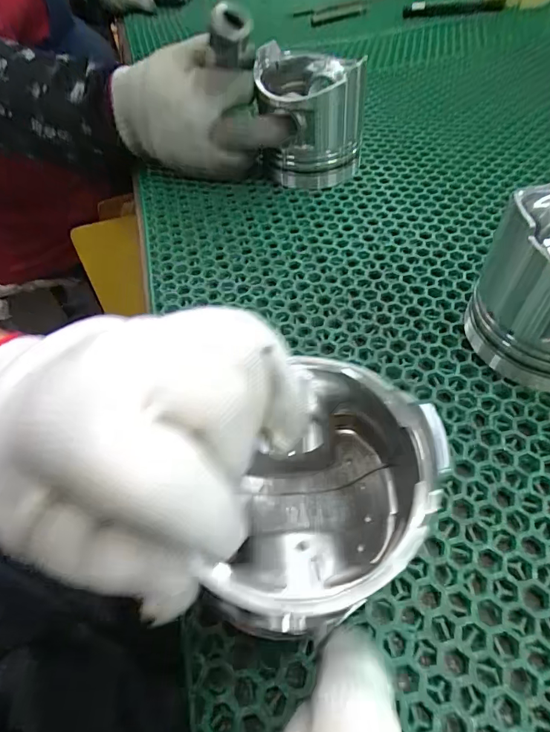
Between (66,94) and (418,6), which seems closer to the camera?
(66,94)

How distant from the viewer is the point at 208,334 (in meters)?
0.147

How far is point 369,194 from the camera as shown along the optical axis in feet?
1.162

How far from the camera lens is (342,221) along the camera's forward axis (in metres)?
0.336

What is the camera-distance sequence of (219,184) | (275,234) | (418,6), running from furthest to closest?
(418,6) → (219,184) → (275,234)

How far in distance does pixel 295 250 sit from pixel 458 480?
19.7cm

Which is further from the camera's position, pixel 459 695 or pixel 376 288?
pixel 376 288

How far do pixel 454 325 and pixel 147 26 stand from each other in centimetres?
74.4

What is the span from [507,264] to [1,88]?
418mm

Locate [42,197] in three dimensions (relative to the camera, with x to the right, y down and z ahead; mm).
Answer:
(-327, -239, 602)

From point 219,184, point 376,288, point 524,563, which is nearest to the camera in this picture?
point 524,563

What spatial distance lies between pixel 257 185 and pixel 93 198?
15.01 inches

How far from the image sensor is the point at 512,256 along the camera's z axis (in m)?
0.217

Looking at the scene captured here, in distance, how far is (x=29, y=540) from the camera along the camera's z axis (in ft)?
0.415

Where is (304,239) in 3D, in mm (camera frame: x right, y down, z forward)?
(23, -98, 327)

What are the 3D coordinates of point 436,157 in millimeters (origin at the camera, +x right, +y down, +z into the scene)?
(146, -189, 379)

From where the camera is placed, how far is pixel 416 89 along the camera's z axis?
0.475 metres

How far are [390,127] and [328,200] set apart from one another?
0.141m

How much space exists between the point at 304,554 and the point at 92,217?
0.707 meters

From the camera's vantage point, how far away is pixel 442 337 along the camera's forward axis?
0.260m

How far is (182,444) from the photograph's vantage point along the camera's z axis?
0.112m

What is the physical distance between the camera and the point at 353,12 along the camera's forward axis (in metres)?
0.611

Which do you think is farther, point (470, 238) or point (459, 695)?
point (470, 238)
